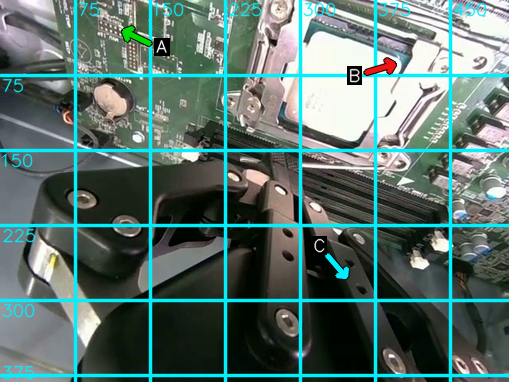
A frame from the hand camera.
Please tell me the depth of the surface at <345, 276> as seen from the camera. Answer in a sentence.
In camera coordinates, the surface at <345, 276> has a depth of 3.4 inches.
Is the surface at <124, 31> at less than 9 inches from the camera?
yep
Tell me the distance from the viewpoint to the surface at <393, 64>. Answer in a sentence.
Measured from the camera, the surface at <393, 64> is 4.9 inches away.
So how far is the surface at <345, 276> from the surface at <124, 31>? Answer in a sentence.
The estimated distance from the surface at <124, 31> to the surface at <345, 276> is 5.9 inches.
